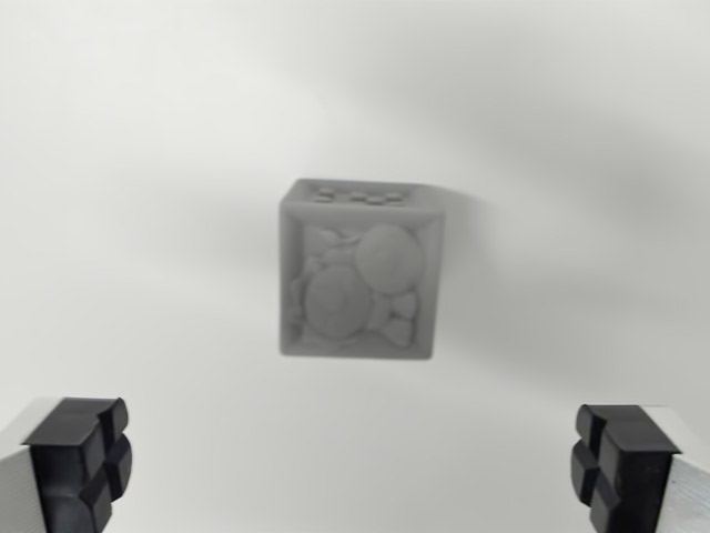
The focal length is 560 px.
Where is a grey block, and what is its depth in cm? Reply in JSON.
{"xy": [361, 255], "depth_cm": 18.7}
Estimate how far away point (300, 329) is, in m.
0.194
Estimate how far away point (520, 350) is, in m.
0.249
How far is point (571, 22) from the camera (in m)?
0.210
